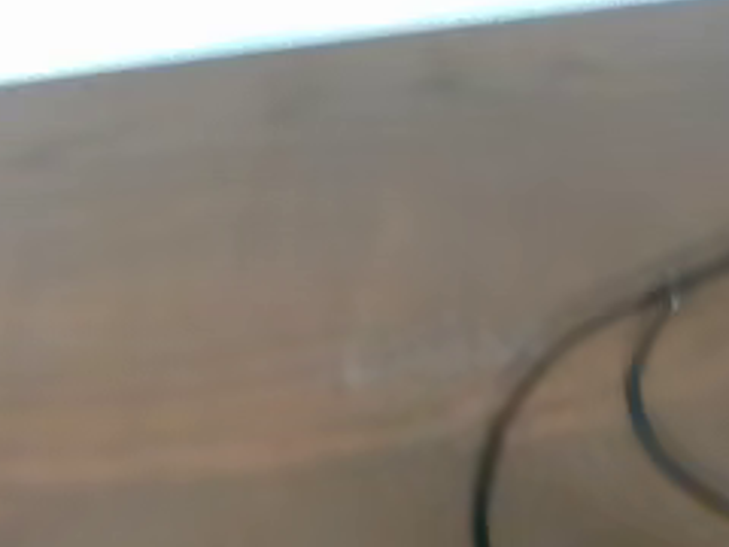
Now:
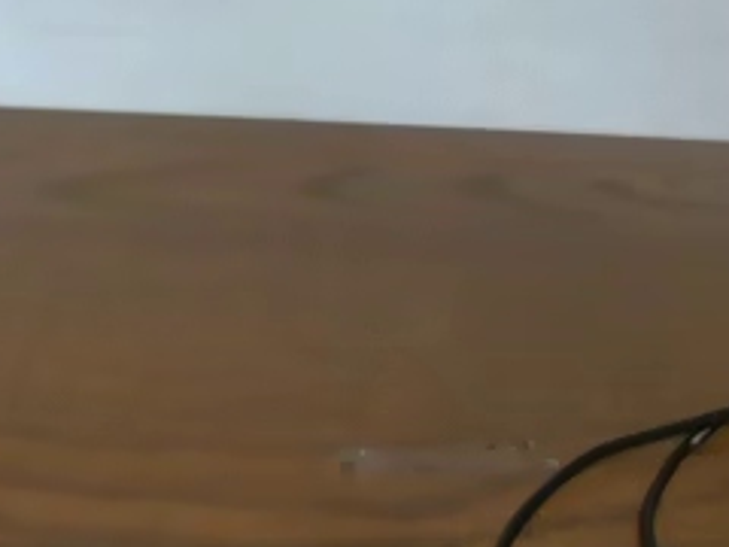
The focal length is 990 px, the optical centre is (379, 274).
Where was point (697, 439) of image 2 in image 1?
[676, 302]
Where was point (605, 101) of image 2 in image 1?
out of view
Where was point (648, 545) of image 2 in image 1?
[637, 414]
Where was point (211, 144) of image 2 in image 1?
[165, 90]
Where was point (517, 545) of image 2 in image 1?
[510, 435]
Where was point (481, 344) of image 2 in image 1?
[455, 244]
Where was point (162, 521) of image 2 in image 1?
[164, 467]
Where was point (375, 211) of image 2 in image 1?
[335, 129]
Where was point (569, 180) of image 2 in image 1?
[527, 64]
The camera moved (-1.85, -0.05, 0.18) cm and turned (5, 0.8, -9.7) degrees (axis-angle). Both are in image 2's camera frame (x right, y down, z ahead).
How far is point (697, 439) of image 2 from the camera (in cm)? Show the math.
In image 1: (676, 302)
Lens distortion: small
Corrected for the turn = (676, 302) rotated by (-5, -0.8, 9.7) degrees = (647, 437)
Parallax in x = 647 - 697 = -50 px
Pixels from centre = 647 - 379 = 268 px
Depth = (focal length * move right - pixels from centre * move ahead) / parallax = (990 * (-1.85) - 268 * 0.18) / (-50) = (-1831.5 - 48.24) / (-50) = -1879.74 / (-50) = 37.6 cm
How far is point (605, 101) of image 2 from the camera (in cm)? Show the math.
In image 1: out of view, so can't triangulate
Estimated depth: about 62.2 cm
